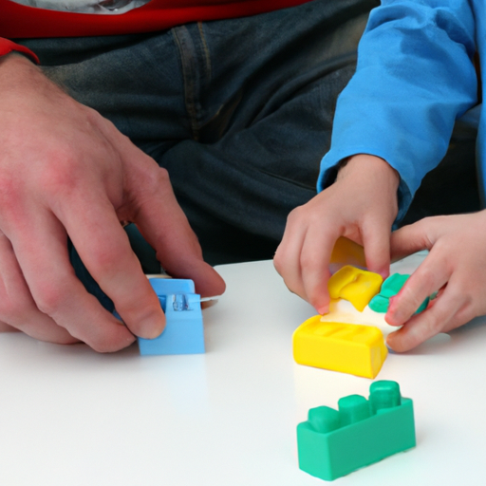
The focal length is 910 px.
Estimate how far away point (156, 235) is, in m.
0.61
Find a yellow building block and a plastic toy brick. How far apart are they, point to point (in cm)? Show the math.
Yellow building block: at (340, 346), depth ≈ 51.1 cm
Plastic toy brick: at (356, 432), depth ≈ 42.1 cm
Gap in the image plane ≈ 2.9 cm
Depth gap = 51.1 - 42.1 = 9.0 cm
Straight-line distance = √(gap in the image plane² + depth gap²) = √(2.9² + 9.0²) = 9.5 cm
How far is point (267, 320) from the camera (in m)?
0.60
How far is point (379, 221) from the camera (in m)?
0.58
